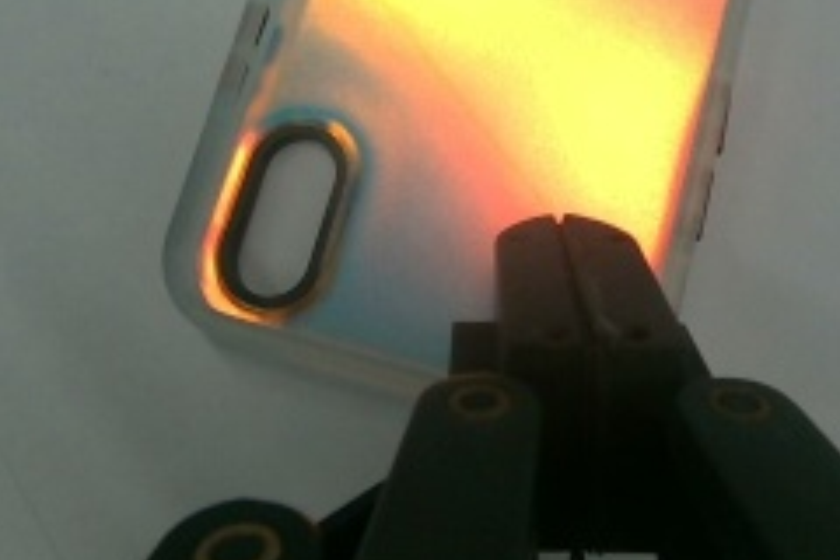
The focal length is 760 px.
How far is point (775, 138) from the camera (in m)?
0.116
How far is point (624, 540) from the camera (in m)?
0.075
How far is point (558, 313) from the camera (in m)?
0.081
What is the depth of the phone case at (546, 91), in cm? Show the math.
Physical span ≈ 8.1 cm
Endpoints: (238, 34), (723, 125)
Apparent span = sqrt((723 - 238)^2 + (125 - 34)^2) = 493 px
Distance from the camera = focal length * physical span / apparent span = 760 * 8.1 / 493 = 12.5 cm
